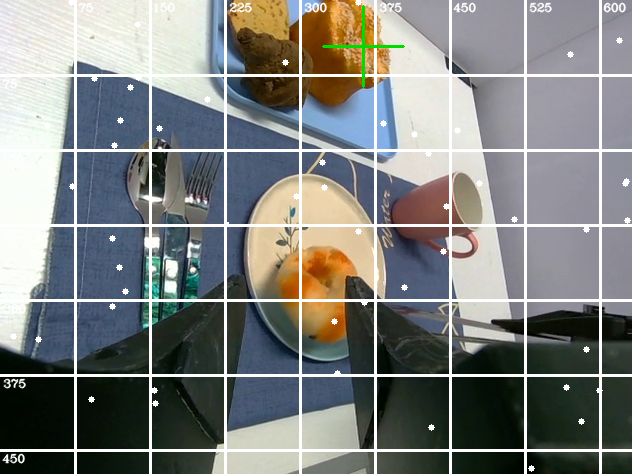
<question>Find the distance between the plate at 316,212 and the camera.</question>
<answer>The distance between the camera and the plate at 316,212 comes out to 45 centimetres.</answer>
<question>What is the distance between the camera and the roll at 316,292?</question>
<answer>Looking through the camera, the roll at 316,292 is about 35 centimetres away.</answer>
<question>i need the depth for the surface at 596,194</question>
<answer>Seen from the camera, the surface at 596,194 lies at a depth of 73 centimetres.</answer>
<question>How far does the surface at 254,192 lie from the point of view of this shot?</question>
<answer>From the viewpoint of this photo, the surface at 254,192 is 40 centimetres away.</answer>
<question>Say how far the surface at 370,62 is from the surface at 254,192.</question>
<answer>Going straight from the surface at 370,62 to the surface at 254,192 covers 21 centimetres.</answer>
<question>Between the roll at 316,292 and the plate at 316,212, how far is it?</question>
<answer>Going straight from the plate at 316,212 to the roll at 316,292 covers 13 centimetres.</answer>
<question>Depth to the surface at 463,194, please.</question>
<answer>From the lens, the surface at 463,194 is about 52 centimetres away.</answer>
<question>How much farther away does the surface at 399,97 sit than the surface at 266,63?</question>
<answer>The depth offset of the surface at 399,97 relative to the surface at 266,63 is 27 centimetres.</answer>
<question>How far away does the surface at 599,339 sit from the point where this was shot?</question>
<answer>From the lens, the surface at 599,339 is about 32 centimetres away.</answer>
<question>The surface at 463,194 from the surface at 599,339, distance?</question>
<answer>The distance separating the surface at 463,194 and the surface at 599,339 is roughly 25 centimetres.</answer>
